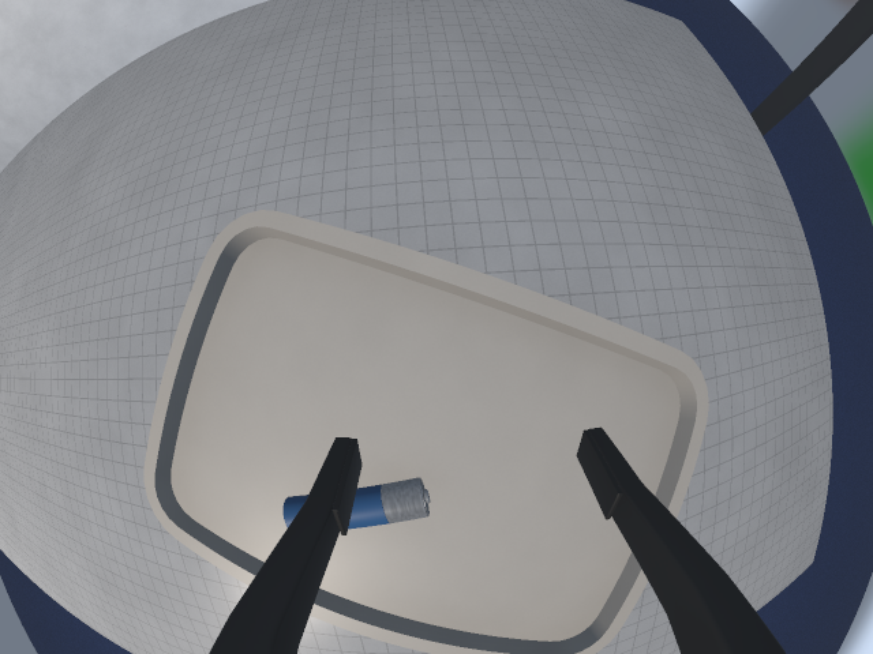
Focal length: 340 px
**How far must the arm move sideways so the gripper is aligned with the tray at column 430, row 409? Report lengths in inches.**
0.5 in to the left

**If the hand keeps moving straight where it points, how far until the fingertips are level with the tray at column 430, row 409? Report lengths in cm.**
2.8 cm

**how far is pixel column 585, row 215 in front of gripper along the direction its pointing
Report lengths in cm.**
7.2 cm

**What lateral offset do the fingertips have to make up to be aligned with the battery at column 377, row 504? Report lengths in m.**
0.029 m to the left

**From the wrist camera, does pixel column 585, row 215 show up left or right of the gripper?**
right

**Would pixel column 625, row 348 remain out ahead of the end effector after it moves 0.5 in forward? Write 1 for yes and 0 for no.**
1

